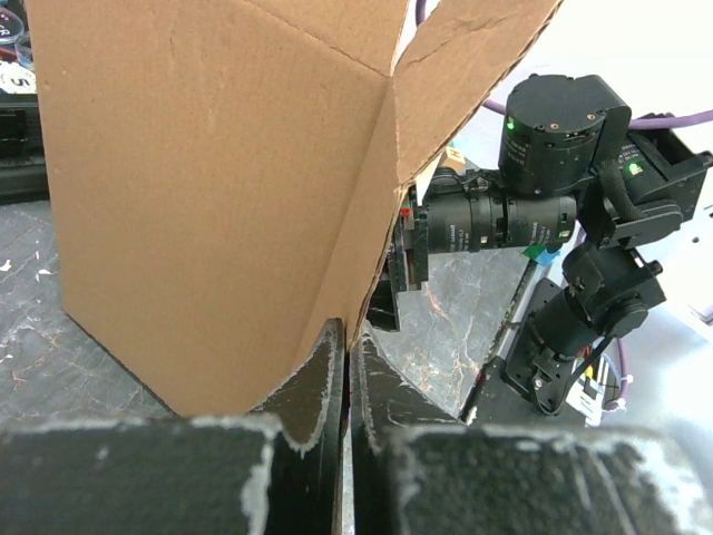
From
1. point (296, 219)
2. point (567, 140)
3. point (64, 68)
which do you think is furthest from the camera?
point (567, 140)

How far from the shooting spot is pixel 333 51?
0.147 meters

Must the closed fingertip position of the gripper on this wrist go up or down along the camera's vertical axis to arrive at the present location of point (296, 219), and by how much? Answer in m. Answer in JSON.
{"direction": "up", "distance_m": 0.038}

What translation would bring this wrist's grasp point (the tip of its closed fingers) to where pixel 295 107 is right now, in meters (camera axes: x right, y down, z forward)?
(-0.018, -0.073, 0.014)

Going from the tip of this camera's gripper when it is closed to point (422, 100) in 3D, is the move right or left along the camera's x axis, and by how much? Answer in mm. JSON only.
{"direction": "right", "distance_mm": 21}

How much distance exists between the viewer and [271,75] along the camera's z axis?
0.163 meters

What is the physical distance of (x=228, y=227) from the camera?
0.690 ft

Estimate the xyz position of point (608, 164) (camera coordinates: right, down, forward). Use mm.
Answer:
(166, -68, 315)

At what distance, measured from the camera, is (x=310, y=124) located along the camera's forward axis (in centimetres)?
16.3

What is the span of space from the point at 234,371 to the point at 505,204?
209 millimetres

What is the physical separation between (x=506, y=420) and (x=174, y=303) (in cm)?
33.1

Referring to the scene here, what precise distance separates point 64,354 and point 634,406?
570 millimetres

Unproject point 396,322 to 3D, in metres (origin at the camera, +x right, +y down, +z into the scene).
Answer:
(0.033, 0.047, 0.406)

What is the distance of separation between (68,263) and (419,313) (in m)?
0.319

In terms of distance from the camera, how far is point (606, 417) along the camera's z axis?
20.21 inches

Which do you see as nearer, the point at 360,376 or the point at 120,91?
the point at 360,376

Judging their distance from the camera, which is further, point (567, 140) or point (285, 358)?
point (567, 140)

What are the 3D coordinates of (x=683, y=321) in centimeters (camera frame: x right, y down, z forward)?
(49.3, 8.2, 72.0)

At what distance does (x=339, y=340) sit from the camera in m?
0.120

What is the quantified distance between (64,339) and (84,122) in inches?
6.93

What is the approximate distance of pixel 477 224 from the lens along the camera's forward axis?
0.335 meters

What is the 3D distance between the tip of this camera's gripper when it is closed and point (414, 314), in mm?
351

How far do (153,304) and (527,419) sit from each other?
1.188 feet

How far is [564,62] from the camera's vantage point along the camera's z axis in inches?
26.41

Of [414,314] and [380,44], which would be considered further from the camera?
[414,314]

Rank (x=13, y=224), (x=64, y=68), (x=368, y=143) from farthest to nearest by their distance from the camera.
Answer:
1. (x=13, y=224)
2. (x=64, y=68)
3. (x=368, y=143)

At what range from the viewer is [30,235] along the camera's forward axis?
37.2 cm
